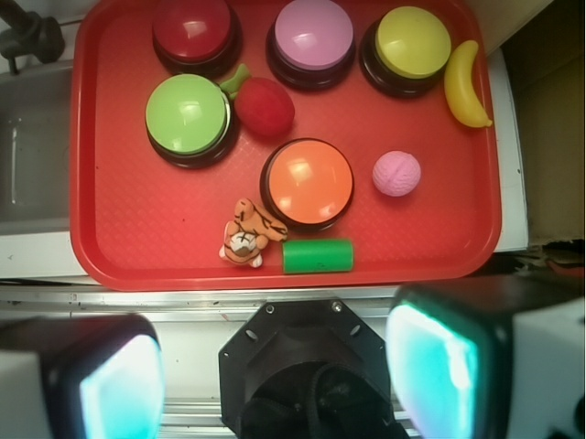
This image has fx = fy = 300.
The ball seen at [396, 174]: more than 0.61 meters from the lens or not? Nope.
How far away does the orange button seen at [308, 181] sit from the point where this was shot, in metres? Roughly 0.258 meters.
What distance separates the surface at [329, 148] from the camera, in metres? Roughly 0.260 meters.
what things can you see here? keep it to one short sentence five colored buttons, a toy tiger, a green cylinder, a pink ball, a banana and a red fruit-like toy on a tray.
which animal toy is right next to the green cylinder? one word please tiger
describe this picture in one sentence a gripper's camera looks down at a red tray holding round colored buttons and several small toys, with a metal sink off to the left.
